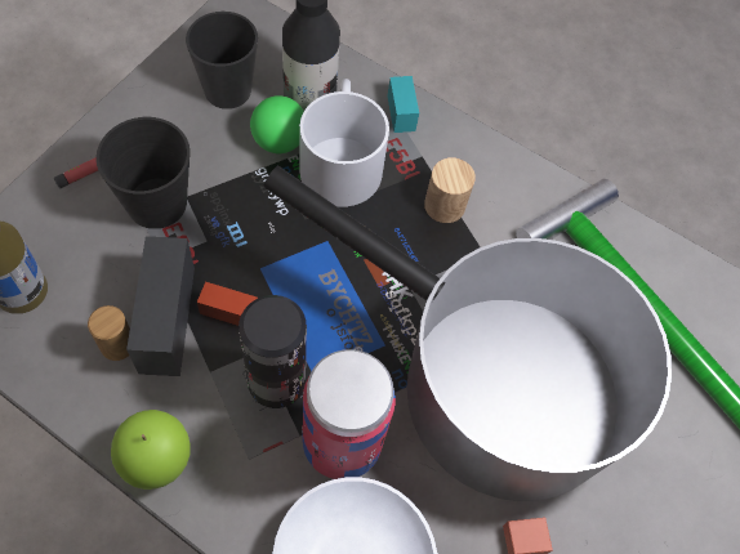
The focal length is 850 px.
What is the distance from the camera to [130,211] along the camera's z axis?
0.806 m

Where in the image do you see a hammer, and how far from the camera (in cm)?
[677, 333], 80.2 cm

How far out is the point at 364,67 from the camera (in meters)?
0.951

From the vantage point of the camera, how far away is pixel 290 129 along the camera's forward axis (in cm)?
84.6

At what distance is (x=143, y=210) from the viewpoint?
79.2 centimetres

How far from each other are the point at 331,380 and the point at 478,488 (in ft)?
0.631

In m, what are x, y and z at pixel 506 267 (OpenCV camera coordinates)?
(0.121, -0.009, 0.767)

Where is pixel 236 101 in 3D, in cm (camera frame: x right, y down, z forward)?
(-14.3, -18.9, 90.1)

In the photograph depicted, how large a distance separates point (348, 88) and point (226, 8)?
23.1 cm

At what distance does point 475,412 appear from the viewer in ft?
2.535

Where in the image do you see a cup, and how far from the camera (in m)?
[147, 168], 0.845 m

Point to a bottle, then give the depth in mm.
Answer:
[1, 262], 707 mm

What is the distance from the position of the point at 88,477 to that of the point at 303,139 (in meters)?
0.850

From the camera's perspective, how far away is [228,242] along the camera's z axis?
0.837 meters

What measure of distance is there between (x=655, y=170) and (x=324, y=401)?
1.323 metres

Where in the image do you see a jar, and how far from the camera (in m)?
(346, 414), 0.620 m

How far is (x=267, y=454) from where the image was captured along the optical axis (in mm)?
746

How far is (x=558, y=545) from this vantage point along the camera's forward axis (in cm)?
73.1
